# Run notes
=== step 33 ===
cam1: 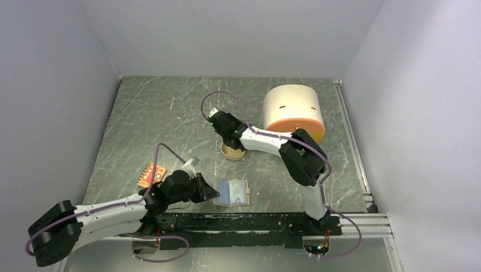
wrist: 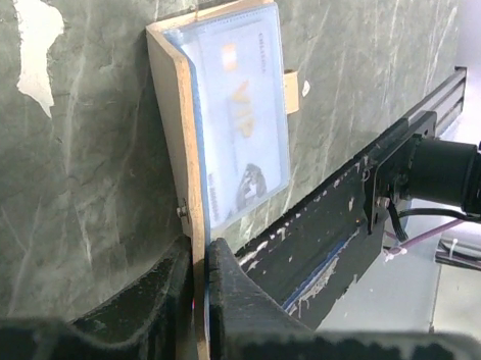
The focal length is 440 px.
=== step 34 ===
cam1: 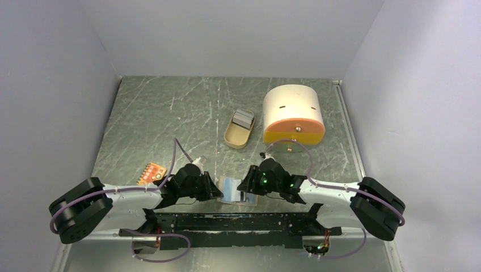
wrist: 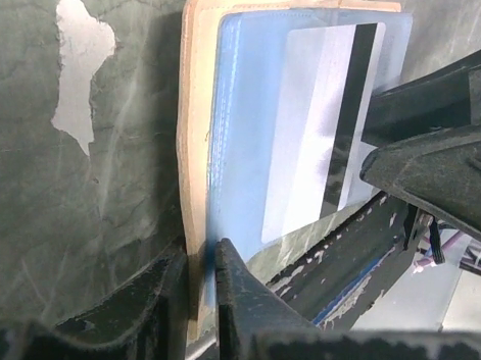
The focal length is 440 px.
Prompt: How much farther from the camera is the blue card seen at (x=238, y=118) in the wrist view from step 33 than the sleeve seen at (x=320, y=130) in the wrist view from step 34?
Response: 34 millimetres.

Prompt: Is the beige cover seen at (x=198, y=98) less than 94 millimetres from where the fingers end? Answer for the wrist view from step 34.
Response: Yes.

